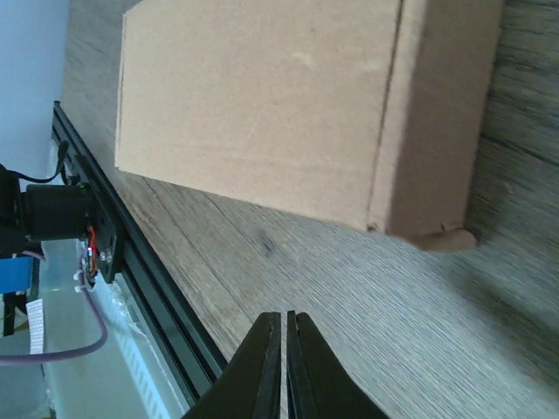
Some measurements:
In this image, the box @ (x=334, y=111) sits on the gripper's right.
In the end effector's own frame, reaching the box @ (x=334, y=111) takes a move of 1.3 cm to the right, 5.8 cm up and 1.6 cm forward.
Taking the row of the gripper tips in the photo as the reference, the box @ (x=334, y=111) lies above it.
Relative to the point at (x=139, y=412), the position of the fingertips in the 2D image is higher.
